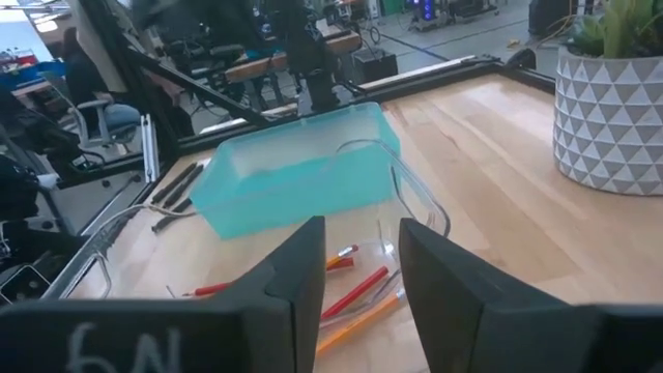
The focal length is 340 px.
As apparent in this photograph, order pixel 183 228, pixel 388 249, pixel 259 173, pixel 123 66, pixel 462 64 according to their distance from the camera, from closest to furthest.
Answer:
pixel 388 249, pixel 183 228, pixel 259 173, pixel 123 66, pixel 462 64

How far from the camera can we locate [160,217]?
51.7cm

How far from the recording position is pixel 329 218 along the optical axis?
0.401 meters

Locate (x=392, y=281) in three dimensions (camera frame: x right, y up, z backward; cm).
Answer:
(5.3, -8.3, -29.0)

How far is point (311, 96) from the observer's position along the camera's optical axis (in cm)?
69.9

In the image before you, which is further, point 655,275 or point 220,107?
point 220,107

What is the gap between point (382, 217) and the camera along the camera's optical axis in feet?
1.232

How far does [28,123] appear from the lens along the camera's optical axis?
67.2 cm

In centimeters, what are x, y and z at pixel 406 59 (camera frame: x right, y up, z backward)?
(77.4, 129.2, -342.8)

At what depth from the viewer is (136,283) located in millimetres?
381

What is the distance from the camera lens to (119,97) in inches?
26.90

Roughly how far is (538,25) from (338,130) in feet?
12.720

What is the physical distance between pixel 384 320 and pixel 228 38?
333 mm

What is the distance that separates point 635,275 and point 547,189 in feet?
0.407

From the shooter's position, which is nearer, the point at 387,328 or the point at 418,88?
the point at 387,328

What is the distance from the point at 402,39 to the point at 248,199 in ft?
14.027

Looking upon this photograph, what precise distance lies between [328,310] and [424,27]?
4.873 metres

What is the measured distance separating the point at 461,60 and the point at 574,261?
2.099 feet

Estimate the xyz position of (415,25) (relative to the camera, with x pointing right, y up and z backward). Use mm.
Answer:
(1132, 2139, -4453)

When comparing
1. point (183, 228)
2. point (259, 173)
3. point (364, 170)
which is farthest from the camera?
point (259, 173)

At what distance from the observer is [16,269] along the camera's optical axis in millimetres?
367

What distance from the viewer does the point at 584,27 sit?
1.037 ft
